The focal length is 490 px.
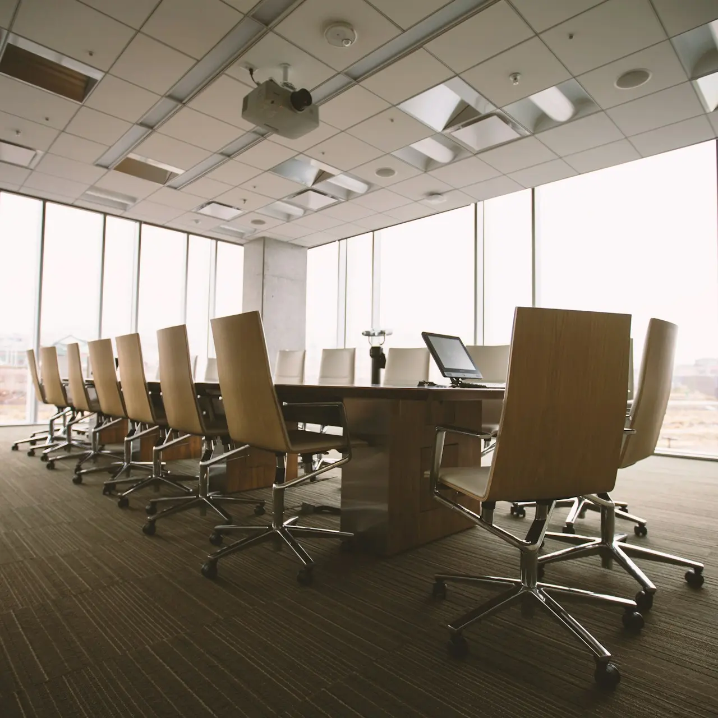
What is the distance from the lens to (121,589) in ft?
6.61

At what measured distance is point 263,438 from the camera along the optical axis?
222 centimetres

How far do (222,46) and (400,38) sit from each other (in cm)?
145

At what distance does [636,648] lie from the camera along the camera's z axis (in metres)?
1.63

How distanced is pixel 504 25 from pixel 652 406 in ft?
10.4

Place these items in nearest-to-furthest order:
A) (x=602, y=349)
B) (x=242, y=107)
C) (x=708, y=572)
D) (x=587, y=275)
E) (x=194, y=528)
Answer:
(x=602, y=349)
(x=708, y=572)
(x=194, y=528)
(x=242, y=107)
(x=587, y=275)

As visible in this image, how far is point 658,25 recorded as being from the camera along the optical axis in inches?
144

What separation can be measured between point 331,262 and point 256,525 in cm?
766

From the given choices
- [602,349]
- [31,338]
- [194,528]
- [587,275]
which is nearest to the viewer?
[602,349]

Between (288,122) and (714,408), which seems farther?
(714,408)

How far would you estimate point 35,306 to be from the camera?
7809 mm

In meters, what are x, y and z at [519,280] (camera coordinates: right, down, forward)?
(2.27, -1.11, 6.98)

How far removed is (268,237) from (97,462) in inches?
218

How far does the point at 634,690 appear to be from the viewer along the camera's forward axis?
1408mm

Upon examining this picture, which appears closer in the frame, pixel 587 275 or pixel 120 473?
pixel 120 473

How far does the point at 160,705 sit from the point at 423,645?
0.81m

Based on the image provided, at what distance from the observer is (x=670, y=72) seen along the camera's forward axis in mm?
4156

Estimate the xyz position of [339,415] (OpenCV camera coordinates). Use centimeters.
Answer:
(-10, 29, 250)

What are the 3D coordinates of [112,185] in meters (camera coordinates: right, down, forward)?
(-3.51, -2.47, 7.03)

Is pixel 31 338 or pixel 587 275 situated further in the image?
pixel 31 338

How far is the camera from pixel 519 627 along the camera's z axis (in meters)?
1.77

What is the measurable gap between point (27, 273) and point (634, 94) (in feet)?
27.8

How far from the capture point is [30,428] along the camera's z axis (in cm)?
777
